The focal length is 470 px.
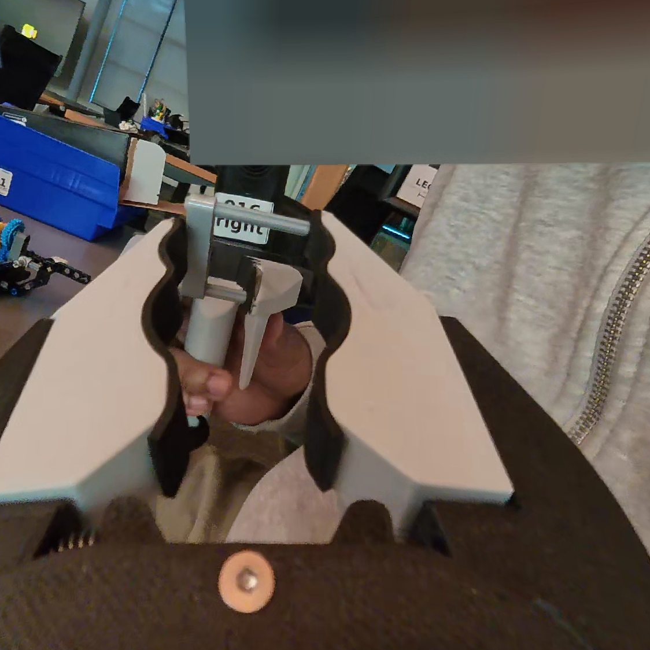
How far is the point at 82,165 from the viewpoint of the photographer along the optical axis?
0.490m

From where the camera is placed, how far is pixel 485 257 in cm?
25.1

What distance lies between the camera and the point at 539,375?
0.699 feet

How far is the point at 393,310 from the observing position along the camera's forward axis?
3.90 inches

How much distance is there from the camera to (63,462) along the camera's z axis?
64 mm

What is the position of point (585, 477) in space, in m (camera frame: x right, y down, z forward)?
(0.035, 0.020, 0.075)

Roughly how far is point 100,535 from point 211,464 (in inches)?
9.59

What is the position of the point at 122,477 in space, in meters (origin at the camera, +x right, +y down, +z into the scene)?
(-0.029, 0.021, 0.065)

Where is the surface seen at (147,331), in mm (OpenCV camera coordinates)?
(-35, 1, 87)

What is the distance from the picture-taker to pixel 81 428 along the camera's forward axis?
69 mm

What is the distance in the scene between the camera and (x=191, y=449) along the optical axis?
0.903 feet

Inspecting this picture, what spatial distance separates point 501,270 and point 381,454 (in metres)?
0.192

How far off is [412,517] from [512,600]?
16 mm

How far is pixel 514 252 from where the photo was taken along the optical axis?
0.236 m

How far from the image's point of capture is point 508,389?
0.086m
